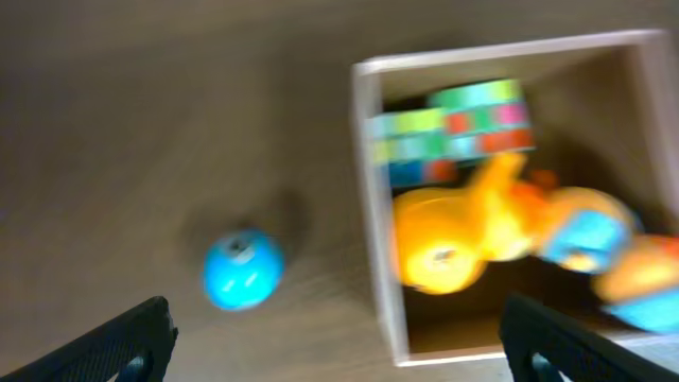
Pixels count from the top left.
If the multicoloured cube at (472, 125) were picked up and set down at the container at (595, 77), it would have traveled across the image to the right.
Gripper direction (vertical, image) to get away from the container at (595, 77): down.
